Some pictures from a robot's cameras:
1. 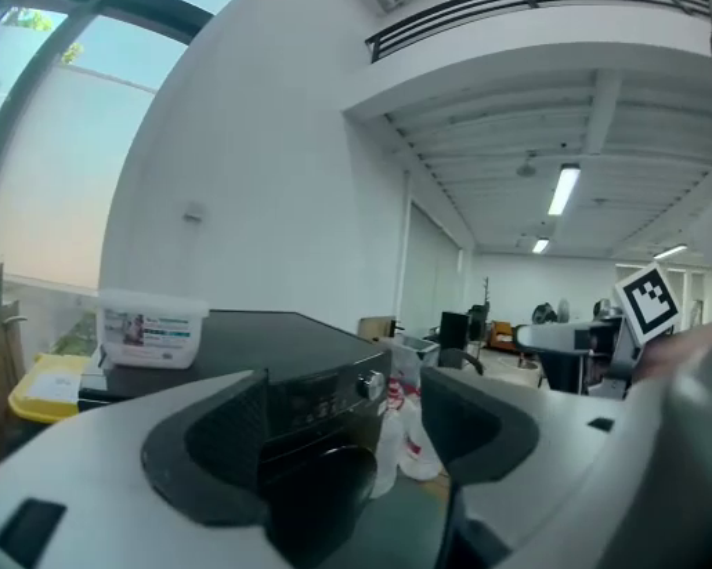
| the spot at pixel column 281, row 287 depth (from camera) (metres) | 1.24 |
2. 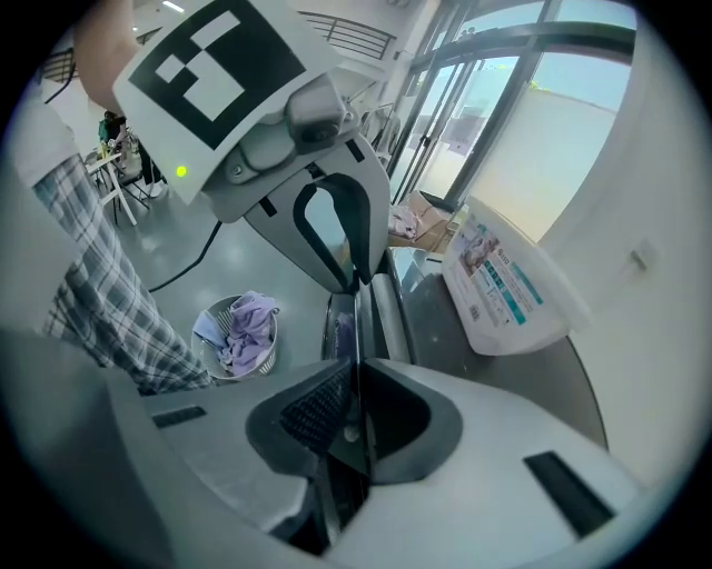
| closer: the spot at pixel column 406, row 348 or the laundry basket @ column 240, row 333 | spot at pixel column 406, row 348 |
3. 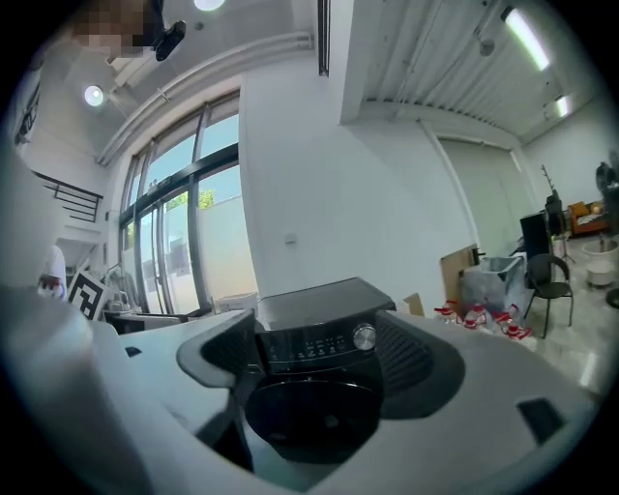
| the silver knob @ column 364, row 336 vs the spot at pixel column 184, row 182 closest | silver knob @ column 364, row 336 |
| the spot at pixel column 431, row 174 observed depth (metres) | 1.30 |
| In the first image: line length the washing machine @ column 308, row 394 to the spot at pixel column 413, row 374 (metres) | 1.54 |
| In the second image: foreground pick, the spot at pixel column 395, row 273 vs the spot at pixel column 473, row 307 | spot at pixel column 473, row 307 |
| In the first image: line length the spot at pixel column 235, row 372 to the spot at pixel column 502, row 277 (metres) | 6.10 |
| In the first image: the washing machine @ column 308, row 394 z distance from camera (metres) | 0.32 |
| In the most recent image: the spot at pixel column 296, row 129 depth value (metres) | 1.40 |
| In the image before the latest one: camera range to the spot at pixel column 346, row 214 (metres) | 0.14 |
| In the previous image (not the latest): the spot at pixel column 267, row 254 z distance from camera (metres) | 1.34 |
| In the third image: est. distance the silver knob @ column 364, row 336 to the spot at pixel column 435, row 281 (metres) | 1.41 |
